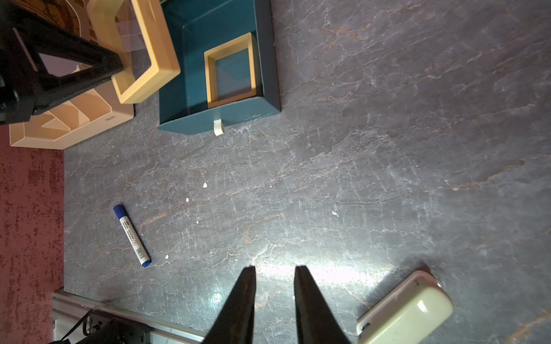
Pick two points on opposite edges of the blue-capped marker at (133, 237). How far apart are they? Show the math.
Physical size ≈ 14.3 cm
Edges: (117, 205), (147, 265)
Size in the image = √((147 - 117)² + (265 - 205)²) = 67 px
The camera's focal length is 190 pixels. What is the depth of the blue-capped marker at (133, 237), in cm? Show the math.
Distance = focal length · physical size / size in the image = 190 · 14.3 / 67 = 40.6 cm
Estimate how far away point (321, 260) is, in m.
0.257
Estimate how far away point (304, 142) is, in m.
0.272
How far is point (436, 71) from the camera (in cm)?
21.5
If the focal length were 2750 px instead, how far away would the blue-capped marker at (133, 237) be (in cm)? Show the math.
Distance = focal length · physical size / size in the image = 2750 · 14.3 / 67 = 586.9 cm
